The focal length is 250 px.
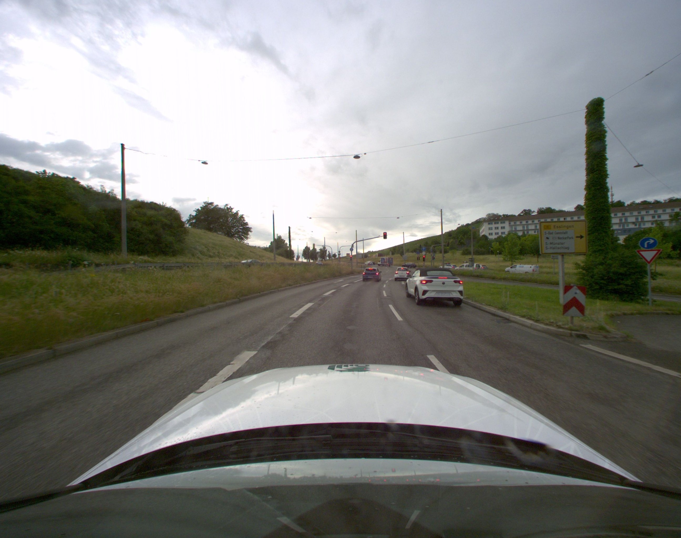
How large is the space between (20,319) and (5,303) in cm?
141

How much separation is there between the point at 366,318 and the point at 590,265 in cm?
1553

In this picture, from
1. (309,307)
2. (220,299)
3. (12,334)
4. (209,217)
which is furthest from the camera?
(209,217)

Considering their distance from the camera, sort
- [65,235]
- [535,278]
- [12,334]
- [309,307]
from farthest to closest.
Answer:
1. [535,278]
2. [65,235]
3. [309,307]
4. [12,334]

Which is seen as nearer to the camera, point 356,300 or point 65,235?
point 356,300

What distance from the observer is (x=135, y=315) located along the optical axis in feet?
21.6

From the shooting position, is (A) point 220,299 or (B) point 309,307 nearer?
(B) point 309,307

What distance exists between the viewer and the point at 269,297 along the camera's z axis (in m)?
12.5

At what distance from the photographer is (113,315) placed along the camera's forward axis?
614cm

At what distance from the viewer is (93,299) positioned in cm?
596

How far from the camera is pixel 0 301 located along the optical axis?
16.0ft

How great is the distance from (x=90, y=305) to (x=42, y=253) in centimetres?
1813

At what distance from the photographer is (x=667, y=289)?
2131 cm

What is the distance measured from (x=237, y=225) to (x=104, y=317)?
66268mm

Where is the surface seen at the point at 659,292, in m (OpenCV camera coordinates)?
(26.18, 2.04, 21.22)

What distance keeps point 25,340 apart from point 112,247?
2502 cm

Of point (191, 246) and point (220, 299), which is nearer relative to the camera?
point (220, 299)

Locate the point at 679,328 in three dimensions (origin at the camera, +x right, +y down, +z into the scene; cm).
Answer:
(959, 174, 732)

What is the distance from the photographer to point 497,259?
248 ft

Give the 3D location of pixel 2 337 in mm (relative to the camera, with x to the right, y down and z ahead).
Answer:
(-5529, 1109, 4114)

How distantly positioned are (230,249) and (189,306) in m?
39.0

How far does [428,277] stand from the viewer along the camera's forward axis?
32.2ft

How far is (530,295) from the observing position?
13174mm
